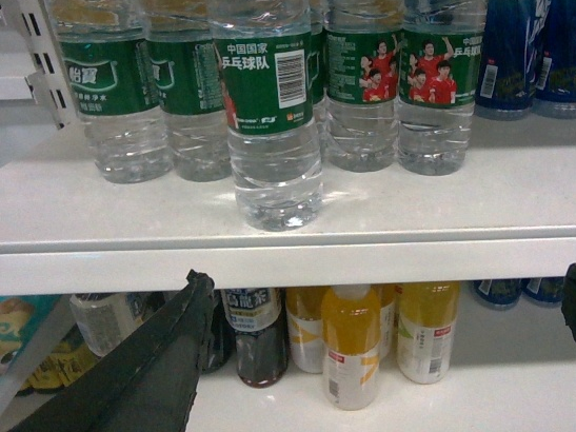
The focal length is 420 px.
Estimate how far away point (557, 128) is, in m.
0.458
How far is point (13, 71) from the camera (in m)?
0.544
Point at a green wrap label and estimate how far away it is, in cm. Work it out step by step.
Position in the image: (438, 63)
Endpoints: (401, 68), (478, 71)
Size in the image = √((478 − 401)² + (71 − 68)²) = 77 px
Actual size ≈ 5.9 cm
Depth = focal length × actual size ÷ size in the image = 420 × 5.9 ÷ 77 = 32.2 cm
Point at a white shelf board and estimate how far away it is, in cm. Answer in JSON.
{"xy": [549, 194], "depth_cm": 33.3}
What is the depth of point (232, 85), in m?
0.237
